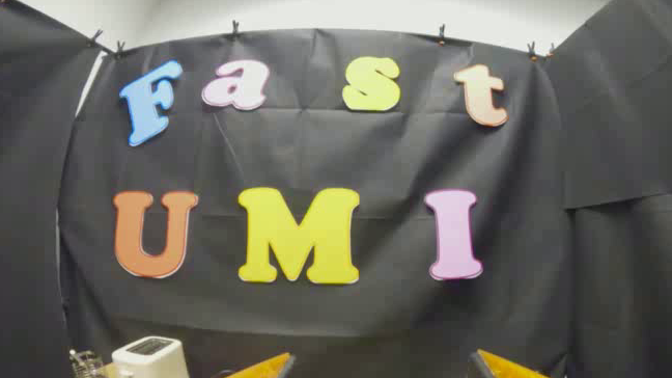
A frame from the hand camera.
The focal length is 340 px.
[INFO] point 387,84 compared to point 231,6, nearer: Point 387,84
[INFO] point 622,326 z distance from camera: 58cm
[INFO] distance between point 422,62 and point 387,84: 21cm
